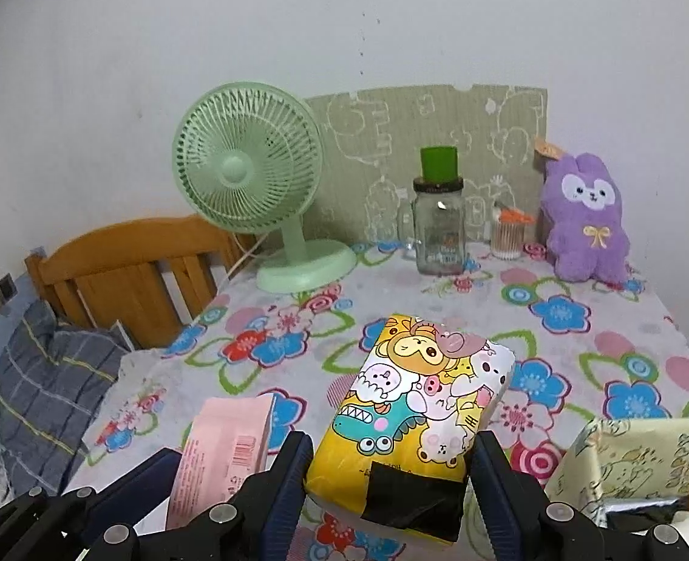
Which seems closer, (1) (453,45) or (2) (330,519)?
(2) (330,519)

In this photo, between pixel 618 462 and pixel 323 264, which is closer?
pixel 618 462

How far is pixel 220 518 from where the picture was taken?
0.225 feet

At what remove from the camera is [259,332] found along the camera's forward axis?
19.35 inches

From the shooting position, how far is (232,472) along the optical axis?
0.125m

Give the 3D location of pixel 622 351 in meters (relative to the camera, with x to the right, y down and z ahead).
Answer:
(0.312, 0.068, 0.332)

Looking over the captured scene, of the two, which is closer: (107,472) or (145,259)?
(107,472)

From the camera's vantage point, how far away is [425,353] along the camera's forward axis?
0.124m

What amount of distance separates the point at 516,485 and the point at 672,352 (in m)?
0.415

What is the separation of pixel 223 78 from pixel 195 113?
25.1cm

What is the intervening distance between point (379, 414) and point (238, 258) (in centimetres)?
68.1

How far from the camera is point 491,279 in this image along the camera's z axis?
0.513m

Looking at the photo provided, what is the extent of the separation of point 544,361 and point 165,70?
0.834 metres

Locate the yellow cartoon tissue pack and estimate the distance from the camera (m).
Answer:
[415, 409], 0.109 m

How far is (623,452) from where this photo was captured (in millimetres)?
159

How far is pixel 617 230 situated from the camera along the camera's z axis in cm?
44.6

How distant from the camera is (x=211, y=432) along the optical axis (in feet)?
0.459

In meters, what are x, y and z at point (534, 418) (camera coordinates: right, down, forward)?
(0.168, 0.119, 0.285)
